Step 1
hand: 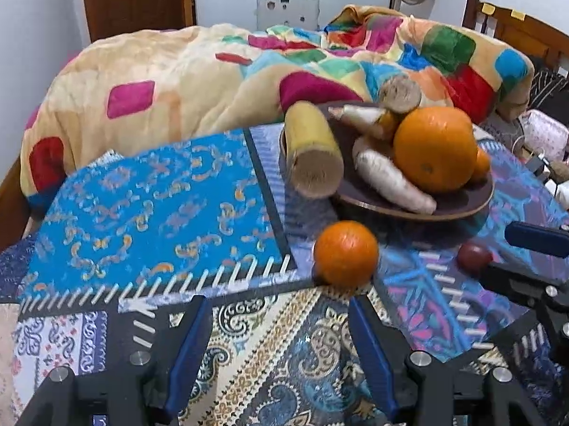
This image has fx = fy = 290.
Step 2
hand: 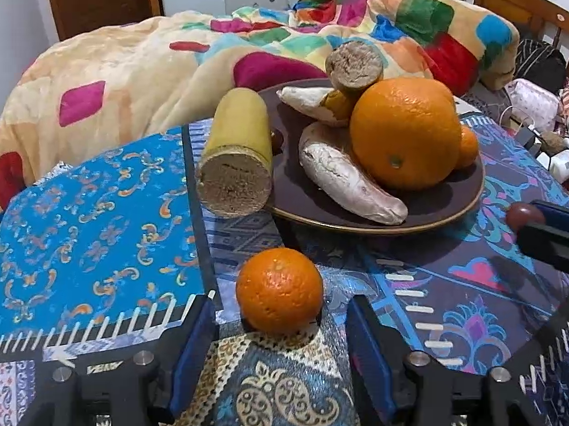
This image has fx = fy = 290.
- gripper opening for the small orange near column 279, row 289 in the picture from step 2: 36mm
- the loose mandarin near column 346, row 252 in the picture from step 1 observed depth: 150mm
